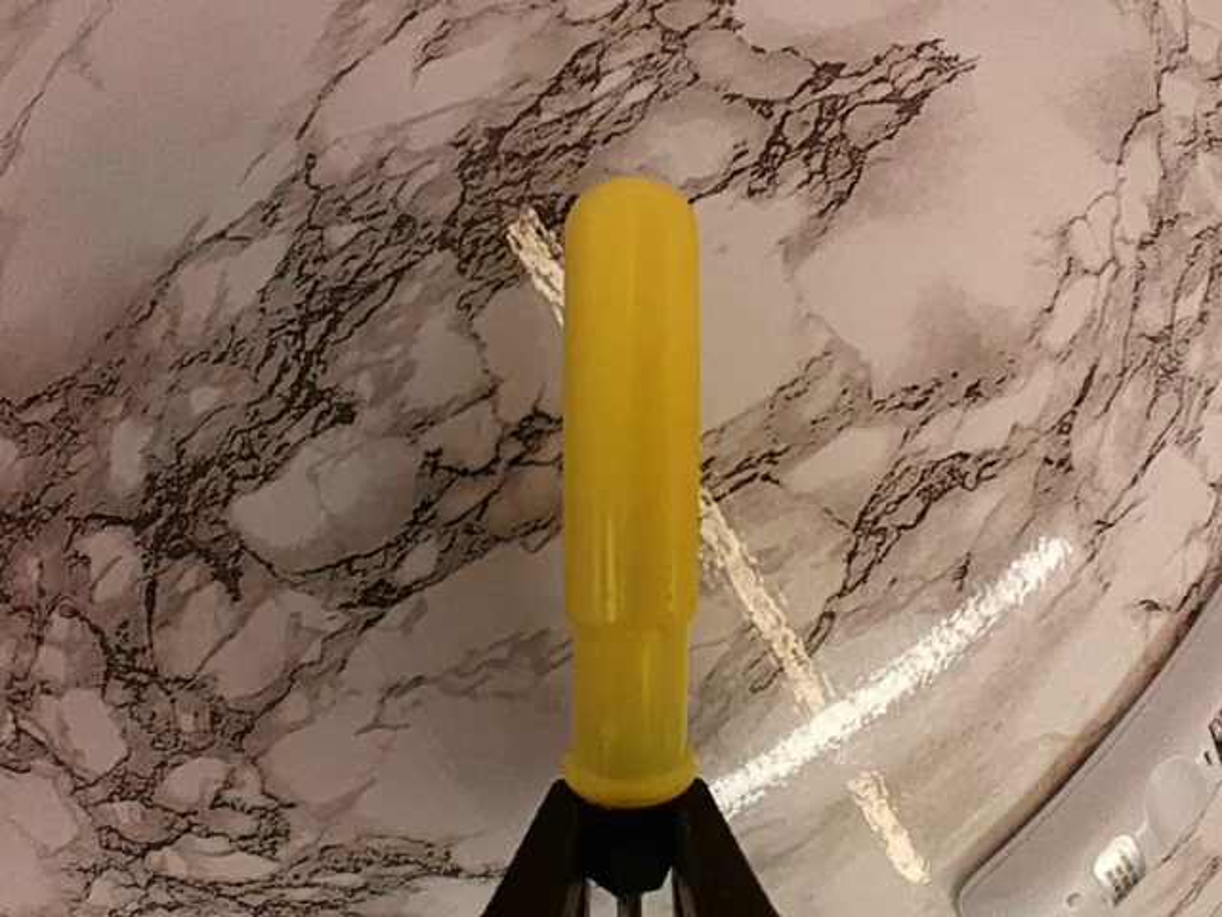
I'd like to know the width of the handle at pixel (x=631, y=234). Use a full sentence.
The breadth of the handle at pixel (x=631, y=234) is about 0.016 m.
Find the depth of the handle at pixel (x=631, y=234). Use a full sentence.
The distance from the camera to the handle at pixel (x=631, y=234) is 0.071 m.
